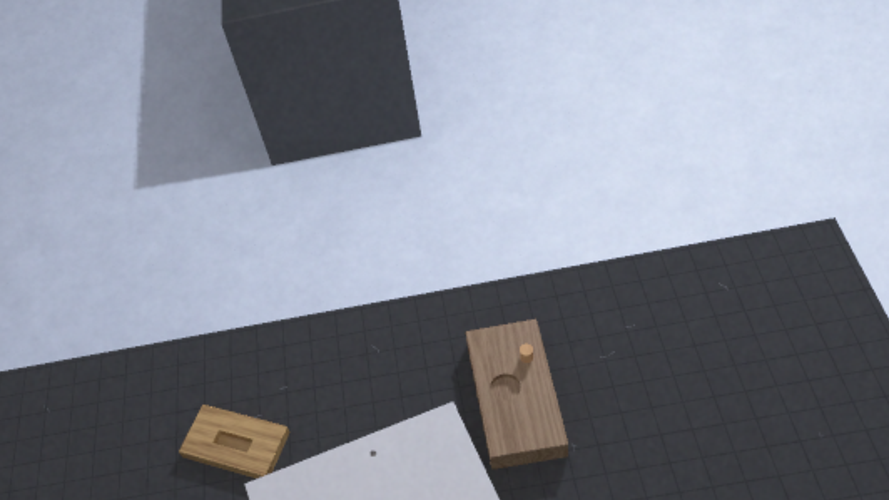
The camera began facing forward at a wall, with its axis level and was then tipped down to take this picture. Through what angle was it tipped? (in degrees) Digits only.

51

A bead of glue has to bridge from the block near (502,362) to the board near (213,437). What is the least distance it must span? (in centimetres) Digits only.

16

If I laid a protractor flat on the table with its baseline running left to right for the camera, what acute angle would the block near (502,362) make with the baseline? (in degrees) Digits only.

81

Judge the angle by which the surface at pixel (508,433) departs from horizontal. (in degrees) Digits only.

0

